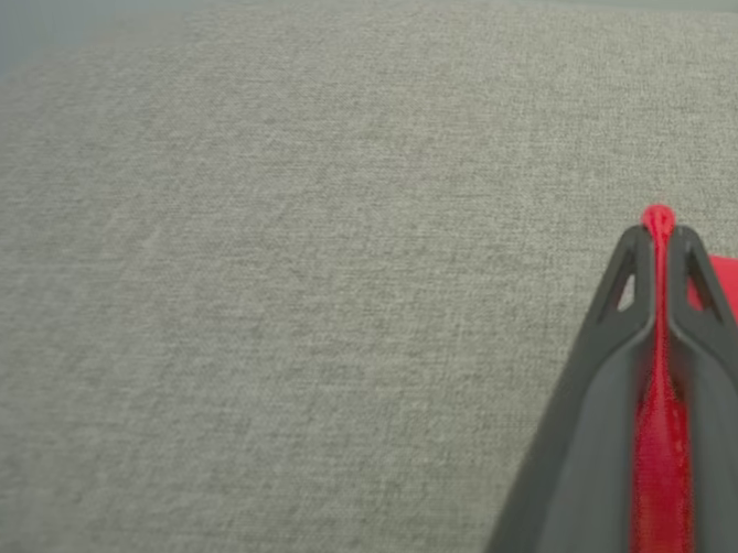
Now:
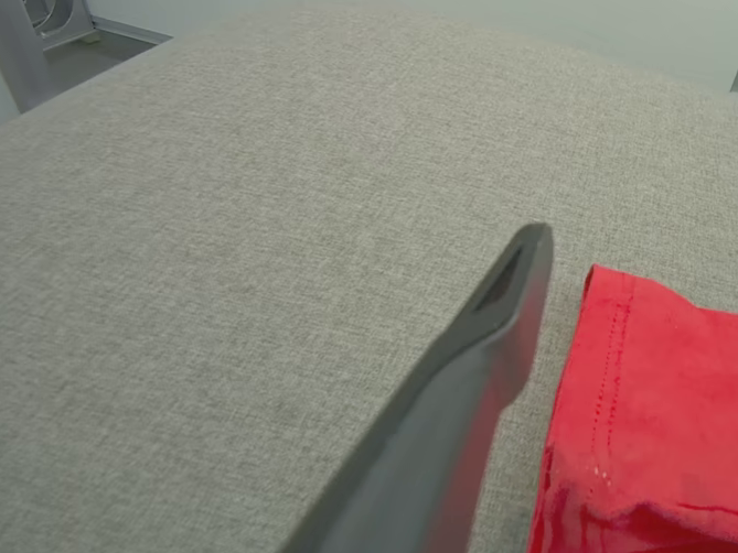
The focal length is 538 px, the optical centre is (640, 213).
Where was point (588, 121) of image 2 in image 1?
[567, 208]
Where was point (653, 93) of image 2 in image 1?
[677, 77]
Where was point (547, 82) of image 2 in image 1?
[474, 118]
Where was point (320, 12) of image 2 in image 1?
[64, 73]
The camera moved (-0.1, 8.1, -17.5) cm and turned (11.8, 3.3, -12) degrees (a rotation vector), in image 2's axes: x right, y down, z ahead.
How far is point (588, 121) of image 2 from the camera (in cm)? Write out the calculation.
Same point in image 1: (567, 208)
Lens distortion: small
Corrected for the turn = (567, 208) rotated by (-11.8, -3.3, 12) degrees = (525, 301)
Disparity in y = 301 - 121 = 180 px
Pixels from centre = 301 - 213 = 88 px
Depth = (focal length * move down - pixels from centre * move ahead) / disparity = (538 * 8.1 - 88 * (-17.5)) / 180 = (4357.8 - (-1540)) / 180 = 5897.8 / 180 = 32.8 cm
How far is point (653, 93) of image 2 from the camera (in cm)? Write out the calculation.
Same point in image 1: (677, 77)
Lens distortion: small
Corrected for the turn = (677, 77) rotated by (-11.8, -3.3, 12) degrees = (661, 197)
Disparity in y = 197 - 93 = 104 px
Pixels from centre = 197 - 213 = -16 px
Depth = (focal length * move down - pixels from centre * move ahead) / disparity = (538 * 8.1 - (-16) * (-17.5)) / 104 = (4357.8 - 280) / 104 = 4077.8 / 104 = 39.2 cm
